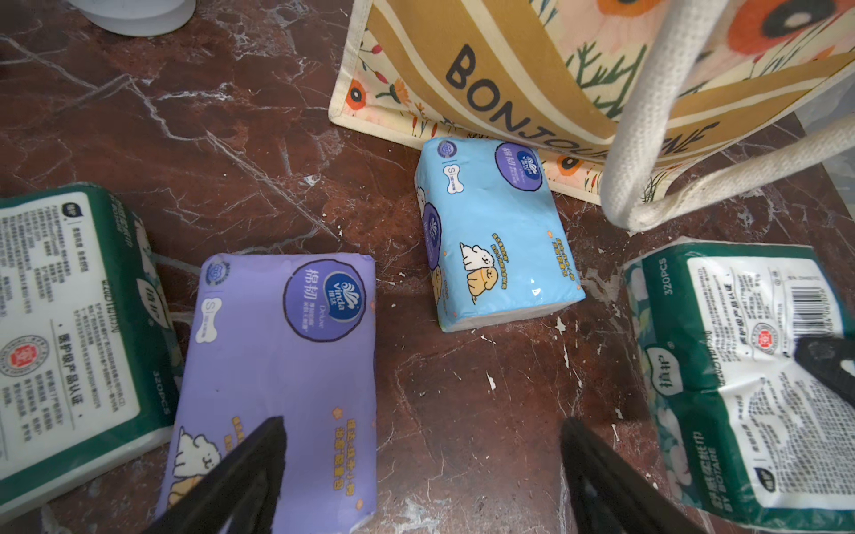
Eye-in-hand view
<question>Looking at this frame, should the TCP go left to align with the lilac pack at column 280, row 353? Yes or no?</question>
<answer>yes</answer>
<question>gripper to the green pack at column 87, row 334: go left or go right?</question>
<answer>For the green pack at column 87, row 334, it's left.</answer>
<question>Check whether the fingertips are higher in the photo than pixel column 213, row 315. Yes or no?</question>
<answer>No.</answer>
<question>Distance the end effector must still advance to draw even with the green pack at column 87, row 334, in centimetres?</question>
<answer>The green pack at column 87, row 334: 5 centimetres.</answer>
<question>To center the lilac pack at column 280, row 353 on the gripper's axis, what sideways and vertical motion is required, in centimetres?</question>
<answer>You'd move 8 centimetres to the left and 2 centimetres down.</answer>
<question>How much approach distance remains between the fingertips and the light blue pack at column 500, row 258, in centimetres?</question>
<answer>12 centimetres along the approach axis.</answer>
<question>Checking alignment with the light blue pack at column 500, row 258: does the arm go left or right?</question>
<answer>right</answer>
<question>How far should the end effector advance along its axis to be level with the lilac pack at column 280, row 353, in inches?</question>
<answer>The lilac pack at column 280, row 353 is 2 inches ahead.</answer>
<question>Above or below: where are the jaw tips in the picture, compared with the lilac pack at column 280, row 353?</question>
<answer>The jaw tips appear below the lilac pack at column 280, row 353 in the picture.</answer>
